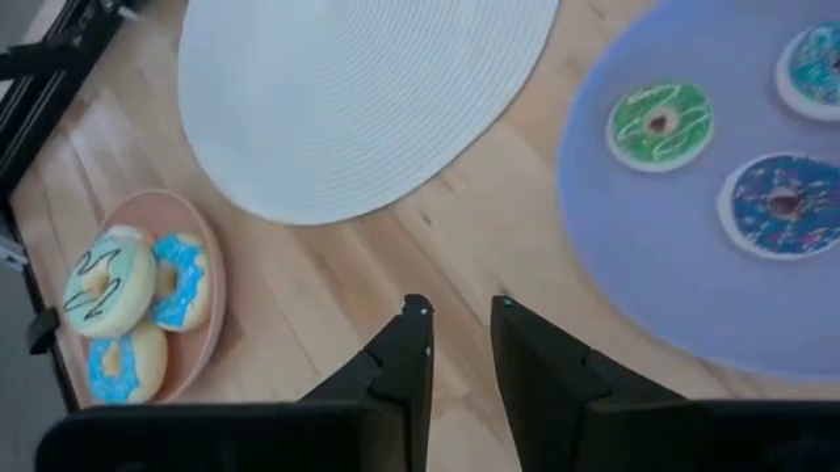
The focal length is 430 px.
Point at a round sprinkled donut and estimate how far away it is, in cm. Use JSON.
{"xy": [809, 63], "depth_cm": 19.9}
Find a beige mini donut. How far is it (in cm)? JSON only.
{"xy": [185, 275], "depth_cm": 34.2}
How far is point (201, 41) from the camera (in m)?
0.418
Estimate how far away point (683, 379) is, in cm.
21.9
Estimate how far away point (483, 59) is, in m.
0.286
